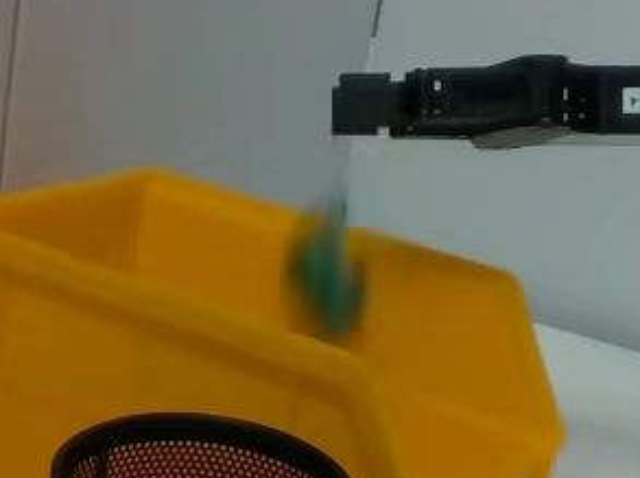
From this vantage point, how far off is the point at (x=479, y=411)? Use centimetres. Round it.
About 55cm from the camera.

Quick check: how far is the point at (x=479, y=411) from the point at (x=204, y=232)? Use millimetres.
~145mm

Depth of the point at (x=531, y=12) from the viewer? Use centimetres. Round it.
The point at (x=531, y=12) sits about 86cm away.

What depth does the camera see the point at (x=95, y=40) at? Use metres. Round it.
0.60m, roughly.

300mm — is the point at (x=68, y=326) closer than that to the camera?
No.

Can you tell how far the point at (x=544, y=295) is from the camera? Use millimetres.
Around 889mm.

